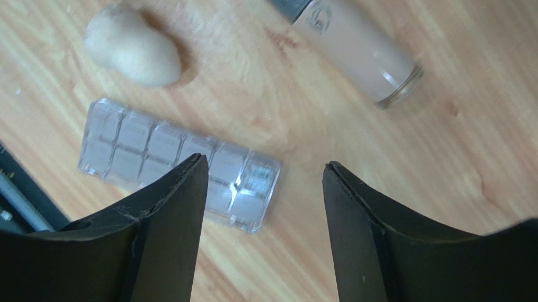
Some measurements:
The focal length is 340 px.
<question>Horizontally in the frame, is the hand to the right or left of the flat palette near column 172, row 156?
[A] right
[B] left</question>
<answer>[A] right</answer>
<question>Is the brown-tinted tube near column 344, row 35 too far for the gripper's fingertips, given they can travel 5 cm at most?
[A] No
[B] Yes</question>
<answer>[B] Yes</answer>
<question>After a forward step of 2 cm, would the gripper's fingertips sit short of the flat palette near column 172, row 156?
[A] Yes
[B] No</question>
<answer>[A] Yes</answer>
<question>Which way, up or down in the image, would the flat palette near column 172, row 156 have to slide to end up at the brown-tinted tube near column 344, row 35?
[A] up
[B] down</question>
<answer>[A] up</answer>
